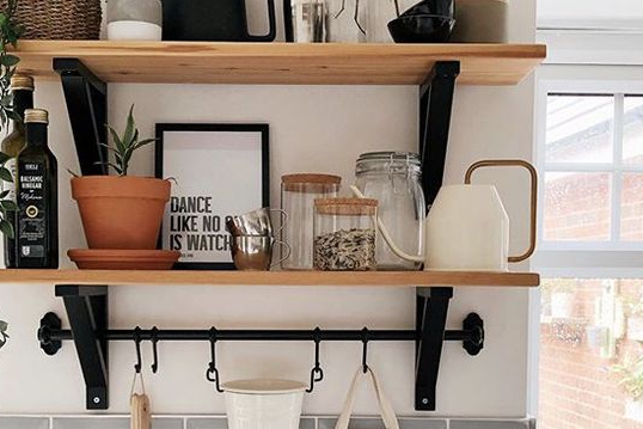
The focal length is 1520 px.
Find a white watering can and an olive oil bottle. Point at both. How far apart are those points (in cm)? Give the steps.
White watering can: pixel (469, 226), depth ≈ 206.7 cm
Olive oil bottle: pixel (16, 147), depth ≈ 212.3 cm
Offset across the image ≈ 63.6 cm
Depth offset = 212.3 − 206.7 = 5.6 cm
Total distance = √(offset across the image² + depth offset²) = √(63.6² + 5.6²) = 63.8 cm
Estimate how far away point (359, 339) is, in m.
2.269
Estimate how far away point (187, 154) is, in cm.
226.2
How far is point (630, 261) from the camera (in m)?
2.603
